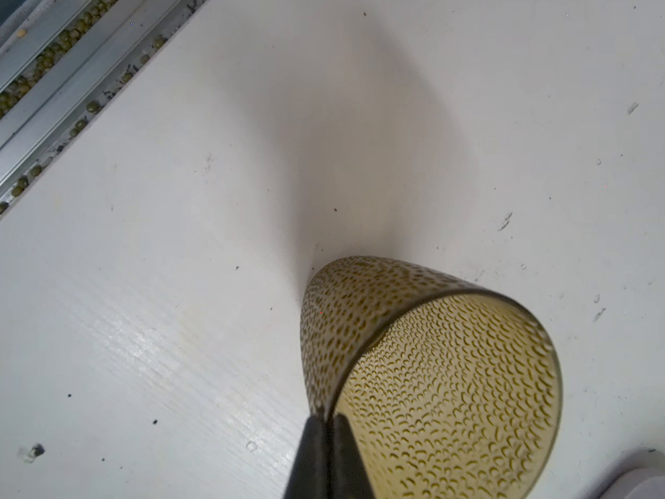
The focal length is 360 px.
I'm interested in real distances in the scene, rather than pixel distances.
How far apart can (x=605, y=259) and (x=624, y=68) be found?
109 millimetres

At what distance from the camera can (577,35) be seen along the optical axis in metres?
0.202

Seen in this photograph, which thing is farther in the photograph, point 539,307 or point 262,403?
point 539,307

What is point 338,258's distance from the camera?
19.0 cm

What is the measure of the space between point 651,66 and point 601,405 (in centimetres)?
21.0

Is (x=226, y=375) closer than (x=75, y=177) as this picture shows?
No

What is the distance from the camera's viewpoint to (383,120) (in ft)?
0.599

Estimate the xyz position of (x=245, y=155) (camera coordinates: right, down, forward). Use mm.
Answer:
(-42, -43, 169)

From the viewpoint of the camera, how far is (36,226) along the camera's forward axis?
0.504 feet

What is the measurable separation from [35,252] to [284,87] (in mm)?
132

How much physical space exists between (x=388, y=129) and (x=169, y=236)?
0.120m

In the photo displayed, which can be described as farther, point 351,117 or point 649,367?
point 649,367

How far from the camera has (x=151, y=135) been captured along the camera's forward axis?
15.8 cm

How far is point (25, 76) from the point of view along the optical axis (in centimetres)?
18.5

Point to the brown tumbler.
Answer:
(439, 414)

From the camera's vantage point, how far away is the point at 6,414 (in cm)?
16.5

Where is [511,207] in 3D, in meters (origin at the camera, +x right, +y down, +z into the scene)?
(0.104, -0.024, 0.211)

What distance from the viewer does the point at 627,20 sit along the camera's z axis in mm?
208
